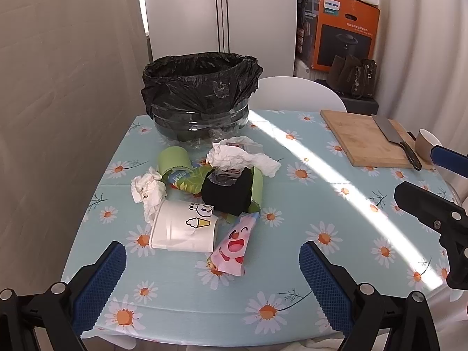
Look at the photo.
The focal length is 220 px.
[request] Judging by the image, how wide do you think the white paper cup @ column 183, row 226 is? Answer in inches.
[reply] 3.4
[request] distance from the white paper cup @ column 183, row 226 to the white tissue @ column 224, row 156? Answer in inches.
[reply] 5.7
